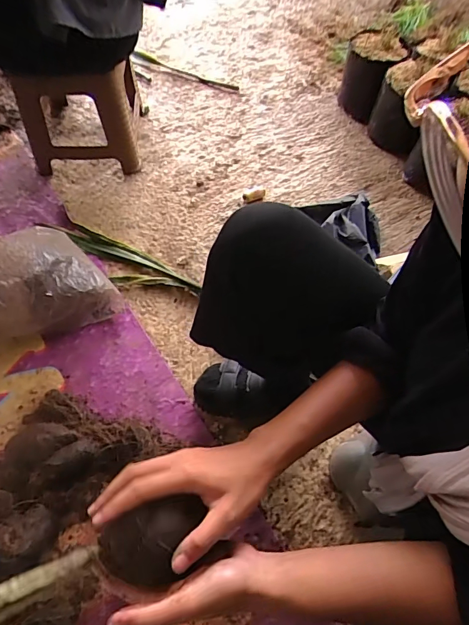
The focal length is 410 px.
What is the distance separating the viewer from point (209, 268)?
0.508 meters

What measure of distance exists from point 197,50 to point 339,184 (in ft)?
2.151

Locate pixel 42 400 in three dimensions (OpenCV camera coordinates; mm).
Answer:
(-334, 153, 721)

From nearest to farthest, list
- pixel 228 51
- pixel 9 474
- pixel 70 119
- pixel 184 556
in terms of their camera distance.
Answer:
pixel 184 556 → pixel 9 474 → pixel 70 119 → pixel 228 51

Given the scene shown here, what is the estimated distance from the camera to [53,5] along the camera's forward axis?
653 mm

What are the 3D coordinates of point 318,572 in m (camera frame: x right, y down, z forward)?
(0.069, 0.212, 0.339)

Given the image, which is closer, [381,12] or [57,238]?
[57,238]

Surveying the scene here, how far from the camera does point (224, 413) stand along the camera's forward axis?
760mm

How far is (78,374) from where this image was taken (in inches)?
30.90

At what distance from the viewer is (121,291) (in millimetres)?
866

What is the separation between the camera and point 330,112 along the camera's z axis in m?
1.177

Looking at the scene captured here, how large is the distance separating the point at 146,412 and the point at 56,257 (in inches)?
12.82

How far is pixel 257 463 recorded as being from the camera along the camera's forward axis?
14.32 inches

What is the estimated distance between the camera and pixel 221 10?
1.370m

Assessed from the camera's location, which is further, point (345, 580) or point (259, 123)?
point (259, 123)

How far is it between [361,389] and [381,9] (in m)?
1.516

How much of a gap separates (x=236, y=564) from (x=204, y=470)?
2.87 inches

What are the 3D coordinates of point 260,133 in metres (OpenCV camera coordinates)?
(0.070, -0.483, 1.117)

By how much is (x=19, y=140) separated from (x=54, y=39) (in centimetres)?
40.8

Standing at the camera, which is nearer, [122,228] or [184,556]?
[184,556]

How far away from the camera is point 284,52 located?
1274 millimetres

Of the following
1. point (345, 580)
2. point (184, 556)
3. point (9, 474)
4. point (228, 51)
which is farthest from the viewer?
point (228, 51)

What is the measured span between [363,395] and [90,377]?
543mm
